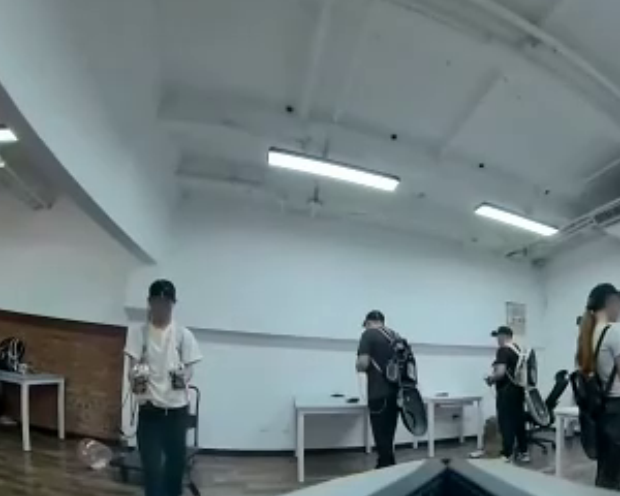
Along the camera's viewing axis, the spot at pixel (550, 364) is 3.54 metres out.
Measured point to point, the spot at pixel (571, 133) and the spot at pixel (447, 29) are 1.58 metres apart.
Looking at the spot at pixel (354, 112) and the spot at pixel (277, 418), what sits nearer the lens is the spot at pixel (354, 112).
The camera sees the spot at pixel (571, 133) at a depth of 2.22 metres.
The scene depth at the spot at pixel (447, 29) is 1.84 metres.
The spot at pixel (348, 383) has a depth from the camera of 3.50 metres.
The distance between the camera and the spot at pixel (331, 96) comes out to 2.69 metres.
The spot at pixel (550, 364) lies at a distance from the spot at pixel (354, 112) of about 4.46 metres.
